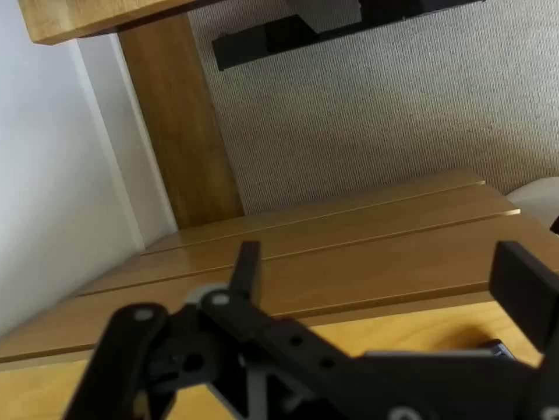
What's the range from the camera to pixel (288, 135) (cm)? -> roughly 120.4 cm
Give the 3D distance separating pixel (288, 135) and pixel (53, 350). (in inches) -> roughly 31.8 in
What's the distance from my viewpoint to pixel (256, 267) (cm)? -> roughly 13.8 cm
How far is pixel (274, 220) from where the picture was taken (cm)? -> roughly 108.3 cm
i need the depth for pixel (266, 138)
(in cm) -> roughly 122.0 cm
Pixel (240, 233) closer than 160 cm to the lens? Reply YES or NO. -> YES
